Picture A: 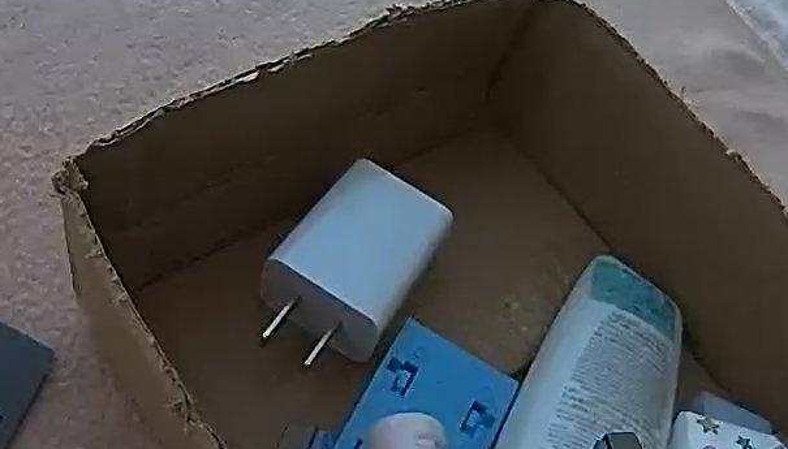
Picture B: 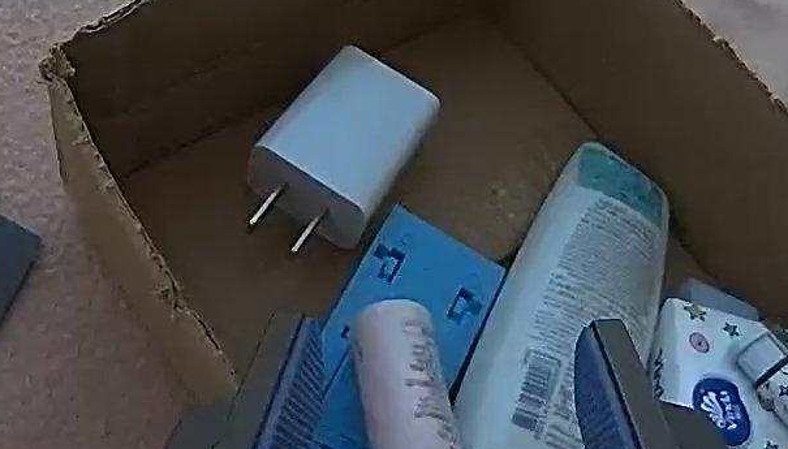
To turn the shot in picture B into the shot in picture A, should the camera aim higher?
yes
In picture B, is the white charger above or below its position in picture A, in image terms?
above
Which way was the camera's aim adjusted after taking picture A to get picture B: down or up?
down
